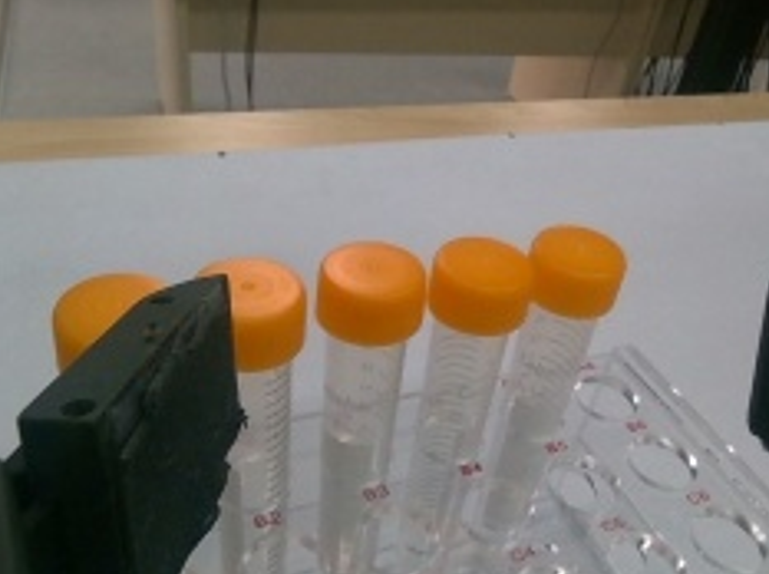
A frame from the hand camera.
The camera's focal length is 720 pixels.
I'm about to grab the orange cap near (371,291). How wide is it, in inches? That'd be about 0.8 inches.
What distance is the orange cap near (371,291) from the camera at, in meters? It's 0.132 meters away.
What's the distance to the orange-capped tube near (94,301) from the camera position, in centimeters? About 9.8 centimeters.
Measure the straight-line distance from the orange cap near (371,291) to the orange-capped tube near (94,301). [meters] That's roughly 0.050 meters.
